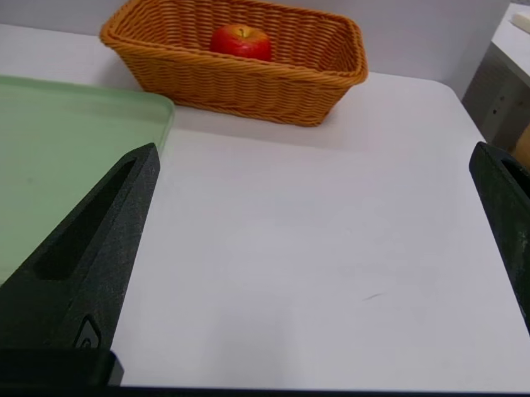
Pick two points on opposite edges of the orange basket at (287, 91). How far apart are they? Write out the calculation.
Real size ≈ 28.3 cm
Opposite edges: (100, 32), (365, 78)
Apparent size = sqrt((365 - 100)^2 + (78 - 32)^2) = 269 px
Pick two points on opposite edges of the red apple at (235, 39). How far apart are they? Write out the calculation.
Real size ≈ 7.0 cm
Opposite edges: (212, 35), (270, 46)
Apparent size = sqrt((270 - 212)^2 + (46 - 35)^2) = 59 px
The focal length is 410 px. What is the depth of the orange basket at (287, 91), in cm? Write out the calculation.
Distance = focal length * real size / apparent size = 410 * 28.3 / 269 = 43.1 cm
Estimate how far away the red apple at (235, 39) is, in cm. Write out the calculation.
Distance = focal length * real size / apparent size = 410 * 7.0 / 59 = 48.6 cm
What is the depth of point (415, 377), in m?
0.285
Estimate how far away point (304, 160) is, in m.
0.450
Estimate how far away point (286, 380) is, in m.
0.271
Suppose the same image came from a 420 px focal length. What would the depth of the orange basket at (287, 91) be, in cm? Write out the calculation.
Distance = focal length * real size / apparent size = 420 * 28.3 / 269 = 44.2 cm
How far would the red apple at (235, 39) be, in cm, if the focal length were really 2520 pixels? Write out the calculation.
Distance = focal length * real size / apparent size = 2520 * 7.0 / 59 = 299.0 cm
